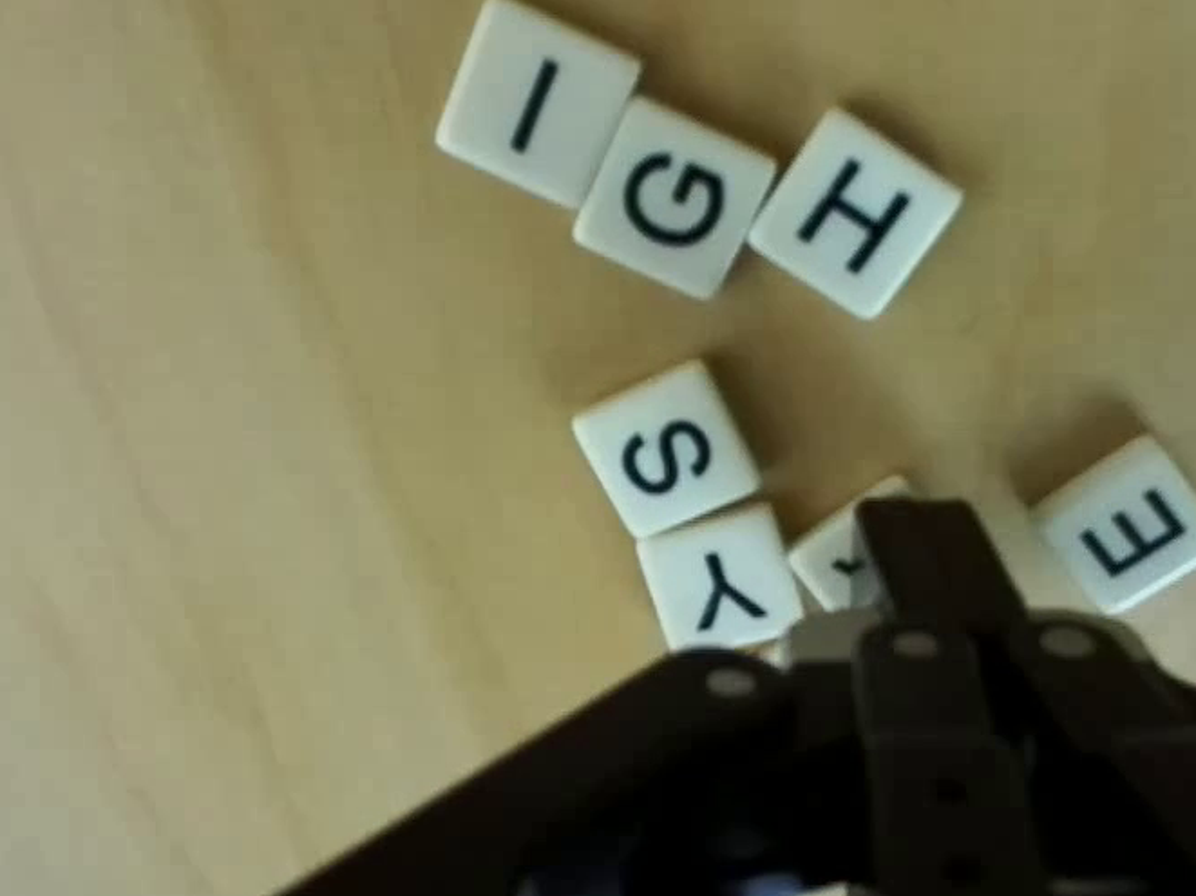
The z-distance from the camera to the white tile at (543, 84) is 15 centimeters.
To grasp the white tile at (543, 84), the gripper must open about 2 centimeters.
